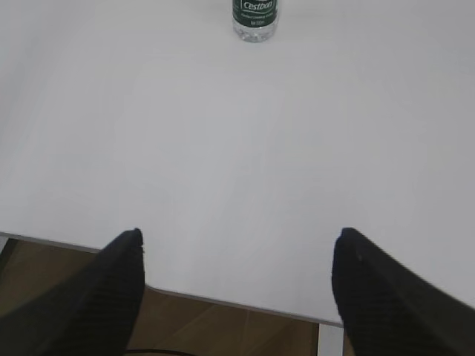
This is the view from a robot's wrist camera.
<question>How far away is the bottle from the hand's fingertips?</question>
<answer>384 millimeters away.</answer>
